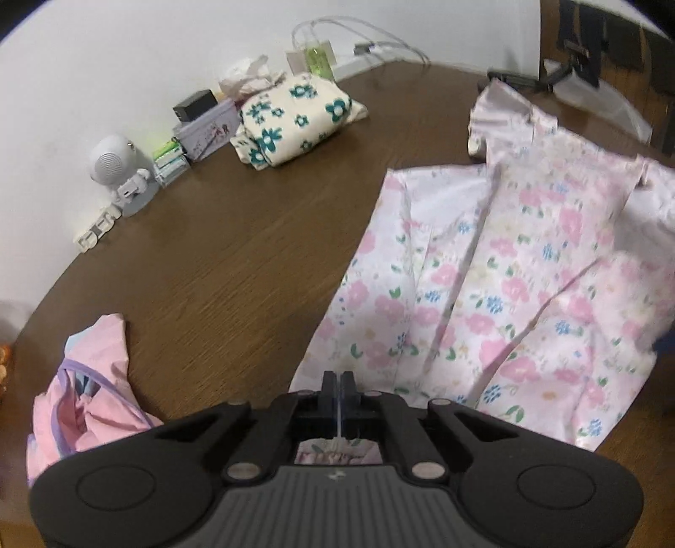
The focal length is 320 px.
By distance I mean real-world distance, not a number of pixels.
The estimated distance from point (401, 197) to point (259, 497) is 0.218 metres.
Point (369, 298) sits 0.195 metres from the camera.
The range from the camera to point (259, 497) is 0.051 metres.
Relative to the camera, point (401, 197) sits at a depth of 0.224 metres.
